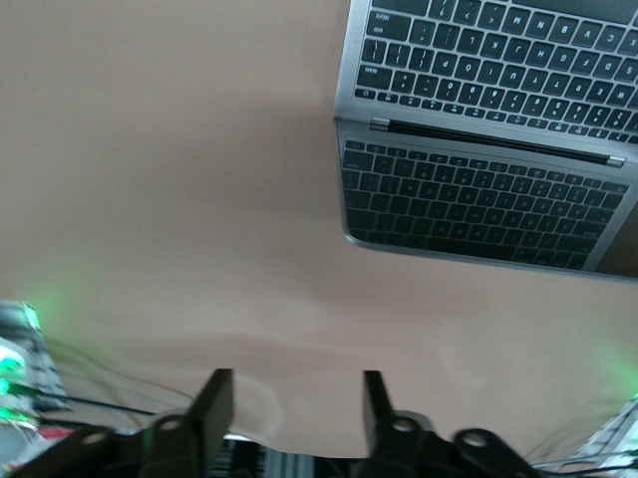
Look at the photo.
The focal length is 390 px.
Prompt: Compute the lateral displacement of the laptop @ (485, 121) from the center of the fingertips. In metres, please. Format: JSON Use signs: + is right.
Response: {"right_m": 0.151}

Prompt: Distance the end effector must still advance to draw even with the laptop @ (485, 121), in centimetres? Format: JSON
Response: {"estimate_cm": 18.0}

